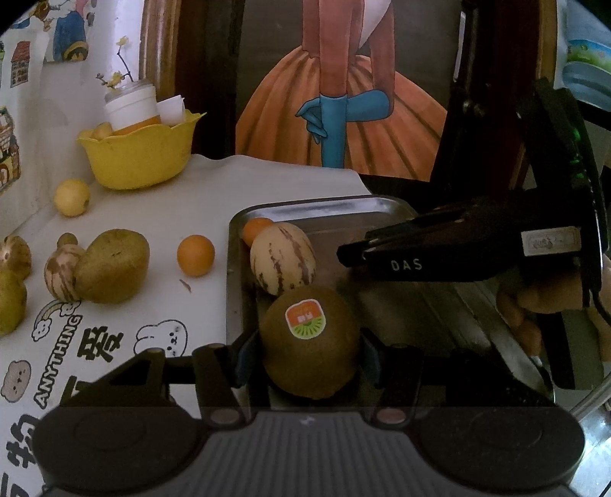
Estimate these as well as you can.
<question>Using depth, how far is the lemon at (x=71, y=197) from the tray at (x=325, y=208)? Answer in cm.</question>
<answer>34.1 centimeters</answer>
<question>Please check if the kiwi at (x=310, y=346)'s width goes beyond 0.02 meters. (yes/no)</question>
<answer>yes</answer>
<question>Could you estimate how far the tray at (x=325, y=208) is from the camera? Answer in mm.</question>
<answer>The tray at (x=325, y=208) sits about 323 millimeters away.</answer>
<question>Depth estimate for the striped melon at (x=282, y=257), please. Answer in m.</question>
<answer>The striped melon at (x=282, y=257) sits about 0.194 meters away.</answer>
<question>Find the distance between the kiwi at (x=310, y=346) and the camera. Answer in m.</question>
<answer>Roughly 0.128 meters.</answer>
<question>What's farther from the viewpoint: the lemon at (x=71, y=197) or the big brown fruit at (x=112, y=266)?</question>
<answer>That would be the lemon.</answer>
